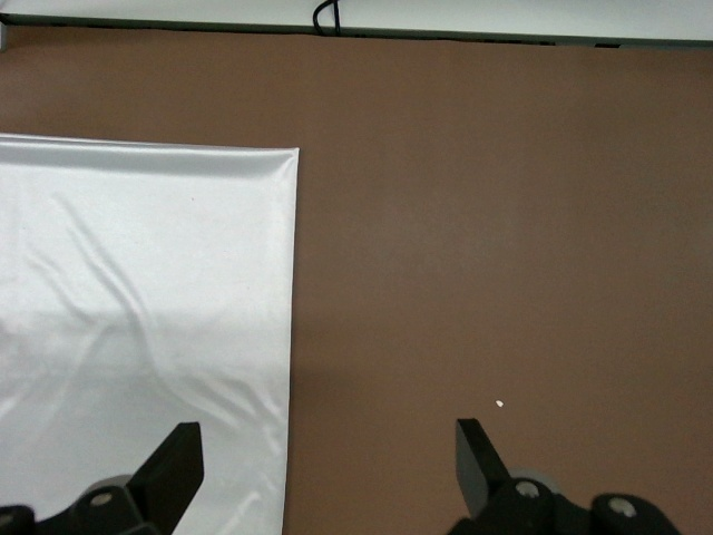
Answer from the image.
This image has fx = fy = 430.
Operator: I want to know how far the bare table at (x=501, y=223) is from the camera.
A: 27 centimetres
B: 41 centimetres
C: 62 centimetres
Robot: C
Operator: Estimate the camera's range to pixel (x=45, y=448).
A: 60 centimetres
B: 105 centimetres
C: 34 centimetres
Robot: A
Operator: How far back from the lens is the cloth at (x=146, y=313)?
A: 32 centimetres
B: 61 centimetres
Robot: B
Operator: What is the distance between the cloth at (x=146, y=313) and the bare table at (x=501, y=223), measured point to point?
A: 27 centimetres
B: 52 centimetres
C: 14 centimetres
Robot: B
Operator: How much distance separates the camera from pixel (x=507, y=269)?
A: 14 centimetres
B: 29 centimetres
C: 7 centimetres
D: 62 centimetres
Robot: D
